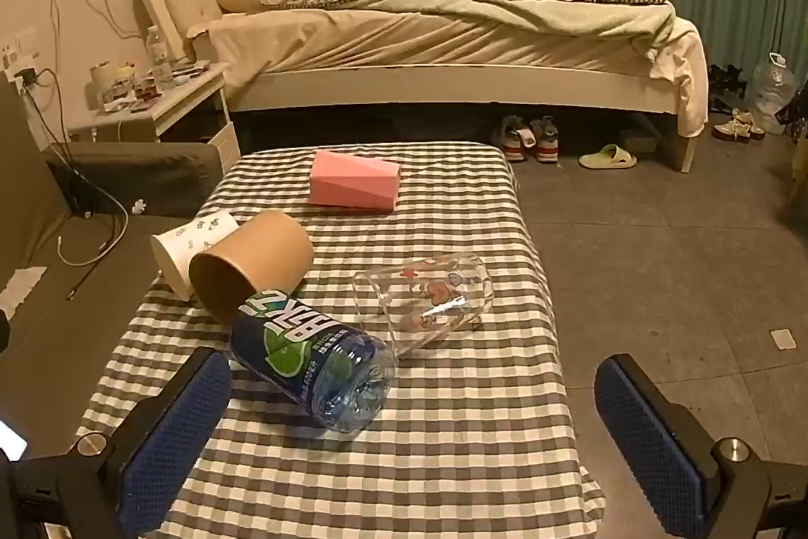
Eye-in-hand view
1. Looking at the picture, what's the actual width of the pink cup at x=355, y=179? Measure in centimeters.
about 6.0 cm
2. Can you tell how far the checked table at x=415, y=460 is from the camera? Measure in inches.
about 10.5 in
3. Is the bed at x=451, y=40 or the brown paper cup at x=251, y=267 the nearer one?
the brown paper cup
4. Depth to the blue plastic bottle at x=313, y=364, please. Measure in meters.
about 0.258 m
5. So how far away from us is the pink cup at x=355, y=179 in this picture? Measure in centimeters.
about 48.0 cm
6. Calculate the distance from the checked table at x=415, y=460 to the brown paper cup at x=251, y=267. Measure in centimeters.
about 19.0 cm
